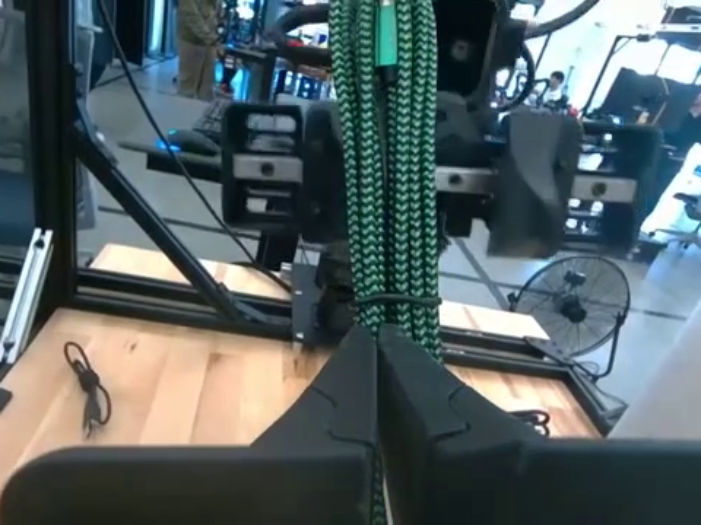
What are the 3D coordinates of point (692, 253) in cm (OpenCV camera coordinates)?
(340.0, -9.4, 482.3)

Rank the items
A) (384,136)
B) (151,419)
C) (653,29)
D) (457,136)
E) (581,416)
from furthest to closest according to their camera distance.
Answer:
(653,29) → (581,416) → (151,419) → (457,136) → (384,136)

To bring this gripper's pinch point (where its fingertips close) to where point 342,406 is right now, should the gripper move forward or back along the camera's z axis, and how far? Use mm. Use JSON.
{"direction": "back", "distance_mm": 42}

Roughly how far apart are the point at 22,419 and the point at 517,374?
2.070 ft

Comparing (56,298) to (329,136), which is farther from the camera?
(56,298)

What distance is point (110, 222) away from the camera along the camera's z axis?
2072 mm

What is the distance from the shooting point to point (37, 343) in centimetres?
51.4

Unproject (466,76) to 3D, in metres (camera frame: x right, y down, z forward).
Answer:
(0.051, -0.082, 0.211)

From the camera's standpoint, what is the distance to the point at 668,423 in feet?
0.62

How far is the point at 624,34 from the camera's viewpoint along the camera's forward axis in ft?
14.57

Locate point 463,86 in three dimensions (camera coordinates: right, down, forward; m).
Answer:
(0.050, -0.078, 0.212)

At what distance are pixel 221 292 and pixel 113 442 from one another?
226 mm

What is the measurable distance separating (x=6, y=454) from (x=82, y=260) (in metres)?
0.31

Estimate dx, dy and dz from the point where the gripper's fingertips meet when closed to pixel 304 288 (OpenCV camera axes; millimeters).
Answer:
(-76, 20, 612)

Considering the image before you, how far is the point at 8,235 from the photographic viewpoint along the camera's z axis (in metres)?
1.44

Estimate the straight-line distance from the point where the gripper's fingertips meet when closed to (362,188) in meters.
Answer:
0.04

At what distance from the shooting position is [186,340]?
58.7 cm

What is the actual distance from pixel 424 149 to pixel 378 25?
0.03m

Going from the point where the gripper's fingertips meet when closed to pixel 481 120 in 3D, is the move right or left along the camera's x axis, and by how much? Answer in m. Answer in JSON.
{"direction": "right", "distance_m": 0.050}

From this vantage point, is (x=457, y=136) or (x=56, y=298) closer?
(x=457, y=136)

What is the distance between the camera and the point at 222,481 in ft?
0.11

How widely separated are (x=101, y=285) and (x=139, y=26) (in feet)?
16.95

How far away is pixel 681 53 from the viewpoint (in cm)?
436.7

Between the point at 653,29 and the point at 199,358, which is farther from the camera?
the point at 653,29

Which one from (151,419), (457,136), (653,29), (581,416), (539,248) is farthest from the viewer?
(653,29)

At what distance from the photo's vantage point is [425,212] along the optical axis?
122 millimetres
